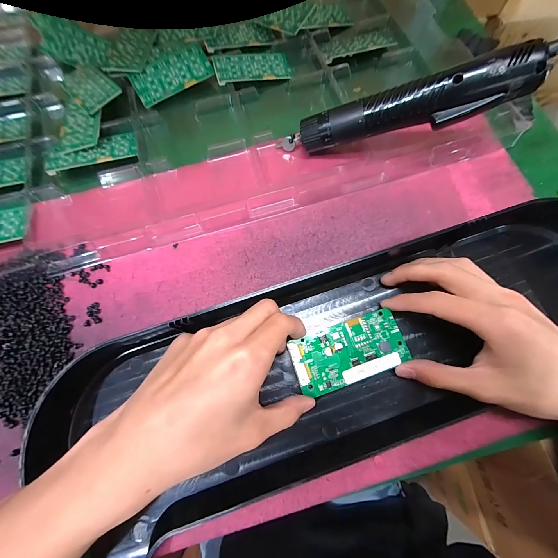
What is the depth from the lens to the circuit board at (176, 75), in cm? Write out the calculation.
Edges: (135, 92), (206, 55)
True size parallel to the image plane ≈ 9.7 cm
Size in pixels = sqrt((206 - 135)^2 + (92 - 55)^2) = 80 px
Focal length ≈ 270 px
Depth = focal length * true size / size in pixels = 270 * 9.7 / 80 = 32.7 cm
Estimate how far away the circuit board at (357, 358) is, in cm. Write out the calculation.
Edges: (295, 373), (402, 334)
True size parallel to the image plane ≈ 9.4 cm
Size in pixels = sqrt((402 - 295)^2 + (373 - 334)^2) = 114 px
Depth = focal length * true size / size in pixels = 270 * 9.4 / 114 = 22.3 cm
